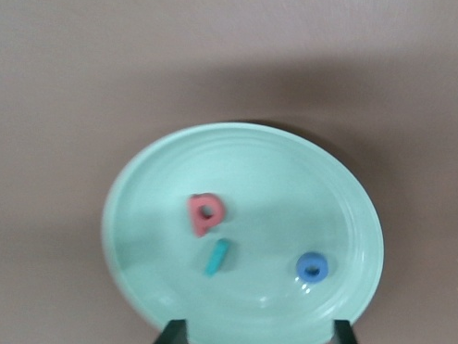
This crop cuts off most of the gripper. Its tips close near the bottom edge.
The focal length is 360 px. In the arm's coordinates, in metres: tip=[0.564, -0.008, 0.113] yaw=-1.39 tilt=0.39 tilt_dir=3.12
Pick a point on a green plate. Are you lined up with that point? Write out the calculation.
Green plate: at (292, 200)
Spot straight below the gripper: (279, 214)
Error right in the image: about 0.010 m
Error up in the image: about 0.011 m
Image right, in the arm's axes = (cos(yaw), sin(yaw)) = (cos(-1.39), sin(-1.39)) = (0.180, -0.984)
Image up, in the arm's axes = (-sin(yaw), cos(yaw)) = (0.984, 0.180)
Move = error right * image right + error up * image up = 0.010 * (0.180, -0.984) + 0.011 * (0.984, 0.180) = (0.013, -0.008) m
Target = tip + move = (0.564, -0.008) + (0.013, -0.008) = (0.577, -0.016) m
Length of the move = sqrt(0.013^2 + (-0.008)^2) = 0.015 m
Lined up (within 0.02 m)? 0.015 < 0.02, so yes
